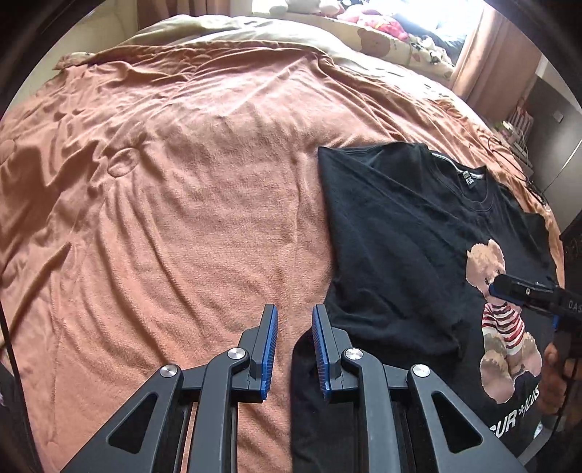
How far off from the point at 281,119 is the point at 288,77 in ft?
0.648

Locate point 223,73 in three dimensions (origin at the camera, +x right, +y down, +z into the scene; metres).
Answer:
(-0.148, -0.386, 0.348)

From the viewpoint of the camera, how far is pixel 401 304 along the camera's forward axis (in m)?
0.175

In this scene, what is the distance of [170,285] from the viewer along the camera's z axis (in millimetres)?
165

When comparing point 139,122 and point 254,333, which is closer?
point 254,333

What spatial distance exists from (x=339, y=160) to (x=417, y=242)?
0.432 ft

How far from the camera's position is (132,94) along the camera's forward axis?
11.09 inches

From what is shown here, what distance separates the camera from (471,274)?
0.210 m

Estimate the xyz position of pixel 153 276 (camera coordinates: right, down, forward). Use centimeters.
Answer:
(-12.1, 2.0, 16.7)

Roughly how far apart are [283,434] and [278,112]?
36.7 cm

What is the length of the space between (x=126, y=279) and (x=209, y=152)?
6.52 inches

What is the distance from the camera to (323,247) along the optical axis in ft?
0.667

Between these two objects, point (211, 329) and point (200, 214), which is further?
point (200, 214)

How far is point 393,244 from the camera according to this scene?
8.09 inches

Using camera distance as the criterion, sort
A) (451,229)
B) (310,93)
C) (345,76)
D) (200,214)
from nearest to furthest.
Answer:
(200,214)
(451,229)
(310,93)
(345,76)

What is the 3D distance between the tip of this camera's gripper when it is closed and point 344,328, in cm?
5.3

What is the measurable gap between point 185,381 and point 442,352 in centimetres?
19.8

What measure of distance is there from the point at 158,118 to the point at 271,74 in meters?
0.256

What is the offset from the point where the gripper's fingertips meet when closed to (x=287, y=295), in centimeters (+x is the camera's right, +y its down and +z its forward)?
(-0.4, -0.2, 4.1)

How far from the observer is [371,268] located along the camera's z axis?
0.189m

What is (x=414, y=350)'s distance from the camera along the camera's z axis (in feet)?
0.498

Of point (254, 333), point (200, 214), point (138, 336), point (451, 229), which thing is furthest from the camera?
point (451, 229)

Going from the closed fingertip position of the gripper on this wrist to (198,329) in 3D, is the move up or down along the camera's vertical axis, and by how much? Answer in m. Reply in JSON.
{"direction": "down", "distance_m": 0.023}

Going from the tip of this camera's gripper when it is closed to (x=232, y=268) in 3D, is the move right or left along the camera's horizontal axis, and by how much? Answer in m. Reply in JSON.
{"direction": "left", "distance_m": 0.049}

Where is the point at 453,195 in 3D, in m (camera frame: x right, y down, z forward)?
(0.231, -0.083, 0.254)

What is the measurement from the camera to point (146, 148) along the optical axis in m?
0.221

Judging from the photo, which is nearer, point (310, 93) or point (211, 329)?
point (211, 329)
